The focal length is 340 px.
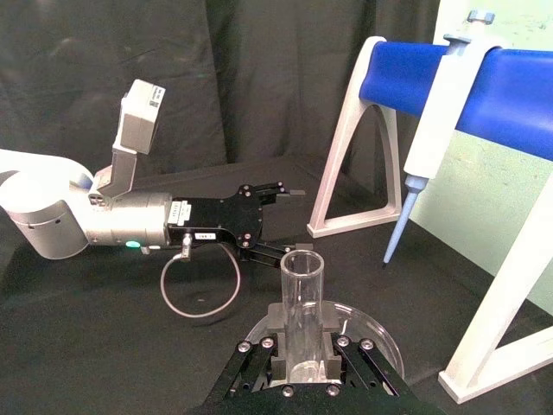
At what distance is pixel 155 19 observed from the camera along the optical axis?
615 millimetres

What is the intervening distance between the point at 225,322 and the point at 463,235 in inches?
27.67

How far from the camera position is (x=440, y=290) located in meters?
0.423

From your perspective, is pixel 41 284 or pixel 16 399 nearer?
pixel 16 399

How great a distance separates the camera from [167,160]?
29.71 inches

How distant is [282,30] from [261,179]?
0.309 m

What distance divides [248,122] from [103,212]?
505 mm

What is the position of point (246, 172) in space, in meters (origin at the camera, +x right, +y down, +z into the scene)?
(-0.065, -0.079, 0.759)

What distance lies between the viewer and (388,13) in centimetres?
71.1

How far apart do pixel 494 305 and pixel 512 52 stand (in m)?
0.200

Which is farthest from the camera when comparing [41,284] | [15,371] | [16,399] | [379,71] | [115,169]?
[41,284]

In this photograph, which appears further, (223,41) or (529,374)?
(223,41)

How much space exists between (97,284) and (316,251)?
299mm

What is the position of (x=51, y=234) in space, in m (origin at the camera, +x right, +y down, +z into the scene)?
(-0.218, 0.026, 0.328)

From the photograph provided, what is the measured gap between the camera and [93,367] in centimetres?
33.2

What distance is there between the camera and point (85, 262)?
480mm

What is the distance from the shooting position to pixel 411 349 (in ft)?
1.151

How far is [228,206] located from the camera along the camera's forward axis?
0.369 metres

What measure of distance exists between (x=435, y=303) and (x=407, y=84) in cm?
25.5

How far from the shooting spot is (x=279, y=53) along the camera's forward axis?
71.9cm

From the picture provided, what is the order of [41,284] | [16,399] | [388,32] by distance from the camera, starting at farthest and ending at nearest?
1. [388,32]
2. [41,284]
3. [16,399]

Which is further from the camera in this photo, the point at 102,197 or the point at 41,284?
the point at 41,284

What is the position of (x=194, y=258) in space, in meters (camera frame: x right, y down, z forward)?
(-0.114, 0.072, 0.481)
